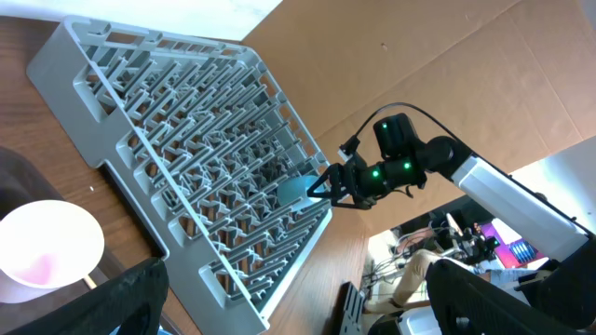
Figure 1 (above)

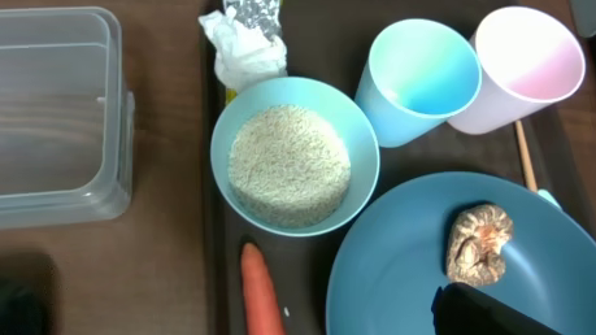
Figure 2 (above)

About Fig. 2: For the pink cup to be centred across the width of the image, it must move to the left.
